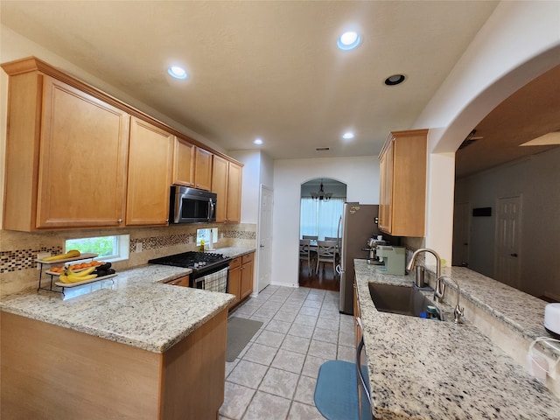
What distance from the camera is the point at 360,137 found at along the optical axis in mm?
3266

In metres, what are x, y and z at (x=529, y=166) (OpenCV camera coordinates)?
(4.55, -0.79, 3.87)

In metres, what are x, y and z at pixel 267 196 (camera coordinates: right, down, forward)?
(-0.27, -0.28, 4.46)

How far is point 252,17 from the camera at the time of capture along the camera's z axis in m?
1.31

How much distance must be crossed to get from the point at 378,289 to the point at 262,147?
2987mm

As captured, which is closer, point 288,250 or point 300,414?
point 300,414

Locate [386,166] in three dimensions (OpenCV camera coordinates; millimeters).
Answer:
(1260, -513, 2520)

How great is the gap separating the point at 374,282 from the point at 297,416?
1.27 m

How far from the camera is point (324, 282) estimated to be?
506cm

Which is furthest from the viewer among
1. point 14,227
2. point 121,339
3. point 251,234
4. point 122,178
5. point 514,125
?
point 251,234

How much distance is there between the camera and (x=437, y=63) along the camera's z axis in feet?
5.37

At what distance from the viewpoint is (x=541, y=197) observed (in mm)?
3660

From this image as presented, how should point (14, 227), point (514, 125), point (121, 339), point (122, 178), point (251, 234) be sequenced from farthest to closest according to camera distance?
1. point (251, 234)
2. point (514, 125)
3. point (122, 178)
4. point (14, 227)
5. point (121, 339)

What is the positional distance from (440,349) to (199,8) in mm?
2246

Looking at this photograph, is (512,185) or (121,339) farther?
(512,185)

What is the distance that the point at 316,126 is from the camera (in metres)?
2.91

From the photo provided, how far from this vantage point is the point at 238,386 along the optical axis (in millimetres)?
1881

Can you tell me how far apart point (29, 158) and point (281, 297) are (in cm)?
363

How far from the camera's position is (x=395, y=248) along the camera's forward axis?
241cm

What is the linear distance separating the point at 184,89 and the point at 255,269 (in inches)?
118

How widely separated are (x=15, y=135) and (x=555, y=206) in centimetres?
653

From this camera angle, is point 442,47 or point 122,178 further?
point 122,178

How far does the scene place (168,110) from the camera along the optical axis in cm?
260
